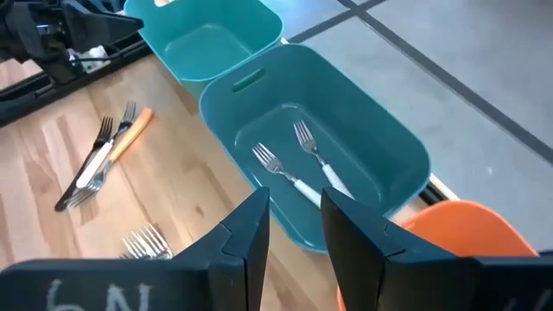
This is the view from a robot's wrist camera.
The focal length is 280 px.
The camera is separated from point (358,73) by 64.9 inches.
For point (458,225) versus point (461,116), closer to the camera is point (458,225).
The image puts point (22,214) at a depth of 17.4 inches.
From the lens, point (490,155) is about 53.2 inches away.
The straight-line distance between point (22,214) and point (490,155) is 67.0 inches.
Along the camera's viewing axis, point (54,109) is 21.3 inches out.
